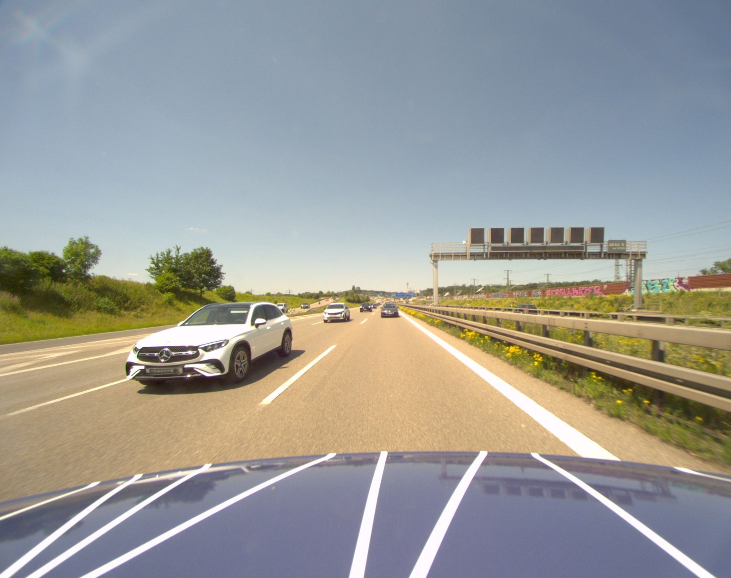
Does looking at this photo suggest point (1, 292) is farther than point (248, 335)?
Yes

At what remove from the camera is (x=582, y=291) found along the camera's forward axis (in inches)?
2115

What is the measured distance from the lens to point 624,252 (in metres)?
26.9

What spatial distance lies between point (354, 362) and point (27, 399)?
21.7 ft

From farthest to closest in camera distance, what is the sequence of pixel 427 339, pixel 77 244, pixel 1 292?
pixel 77 244
pixel 1 292
pixel 427 339

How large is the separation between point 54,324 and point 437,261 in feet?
100

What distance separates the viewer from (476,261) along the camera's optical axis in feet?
95.9

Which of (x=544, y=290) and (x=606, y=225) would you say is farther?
(x=544, y=290)

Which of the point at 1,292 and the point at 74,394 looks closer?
the point at 74,394

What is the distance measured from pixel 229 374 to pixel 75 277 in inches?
1369

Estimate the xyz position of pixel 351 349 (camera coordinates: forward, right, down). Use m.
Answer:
(10.48, -0.46, 2.19)

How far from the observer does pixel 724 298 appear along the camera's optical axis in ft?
90.6

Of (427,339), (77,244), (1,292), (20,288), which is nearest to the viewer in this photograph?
(427,339)

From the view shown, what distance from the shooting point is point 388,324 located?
21602 mm

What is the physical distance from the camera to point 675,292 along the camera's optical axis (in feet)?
112

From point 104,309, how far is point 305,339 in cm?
2570

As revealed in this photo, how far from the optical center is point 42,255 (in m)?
28.0

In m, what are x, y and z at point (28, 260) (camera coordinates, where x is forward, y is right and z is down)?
(24.38, -25.57, -2.09)

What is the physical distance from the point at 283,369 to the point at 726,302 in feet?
134

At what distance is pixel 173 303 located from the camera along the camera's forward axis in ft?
127

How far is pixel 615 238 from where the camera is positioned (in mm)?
26703

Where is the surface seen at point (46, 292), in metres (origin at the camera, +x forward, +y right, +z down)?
(25.93, -25.95, 0.40)

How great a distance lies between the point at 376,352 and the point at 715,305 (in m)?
38.7
